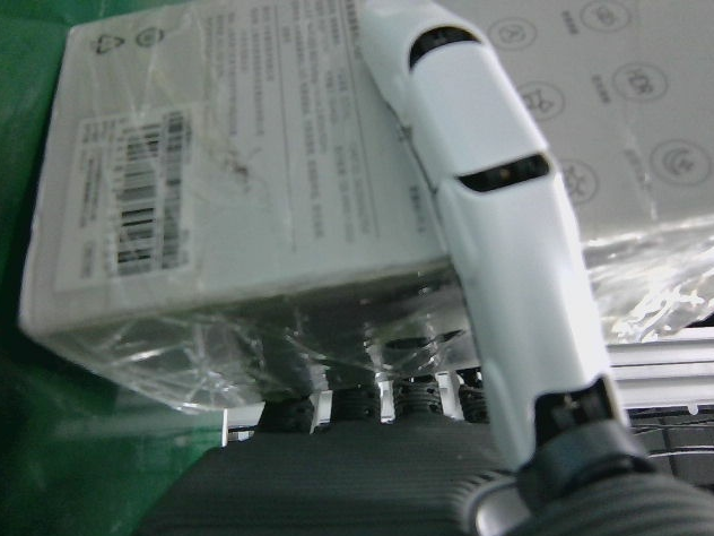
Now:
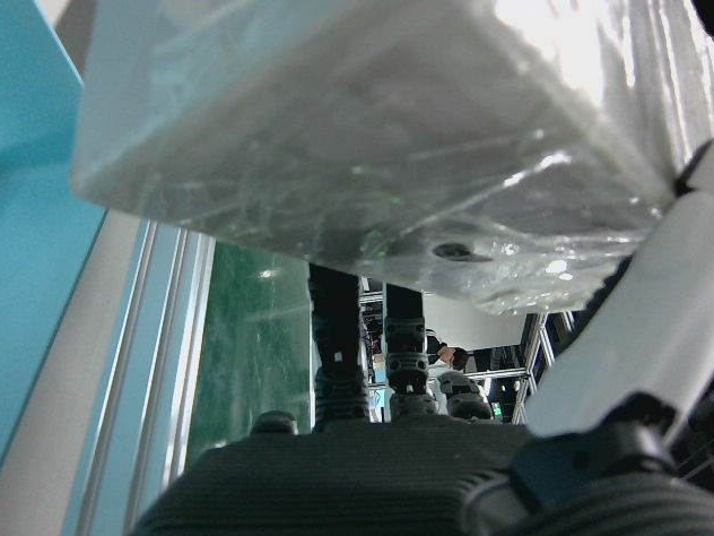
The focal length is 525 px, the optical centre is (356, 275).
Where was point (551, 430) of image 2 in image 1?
moved
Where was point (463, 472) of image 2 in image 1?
on the gripper
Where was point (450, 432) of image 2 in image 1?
on the gripper
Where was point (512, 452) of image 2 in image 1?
on the gripper
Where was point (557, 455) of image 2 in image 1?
on the gripper
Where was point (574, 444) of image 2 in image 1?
on the gripper
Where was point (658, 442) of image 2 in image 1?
on the gripper
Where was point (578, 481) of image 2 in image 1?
on the gripper
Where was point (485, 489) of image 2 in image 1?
on the gripper
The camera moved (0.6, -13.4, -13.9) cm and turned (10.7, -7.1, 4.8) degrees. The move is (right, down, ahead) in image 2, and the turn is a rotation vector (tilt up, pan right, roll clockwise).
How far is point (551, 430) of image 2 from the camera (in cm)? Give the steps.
Match in image 1: it moved, so can't triangulate
Estimated depth ≈ 8.4 cm
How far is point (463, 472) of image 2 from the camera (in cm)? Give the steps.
Match in image 1: it moves with the camera, so can't triangulate
Estimated depth ≈ 8.7 cm
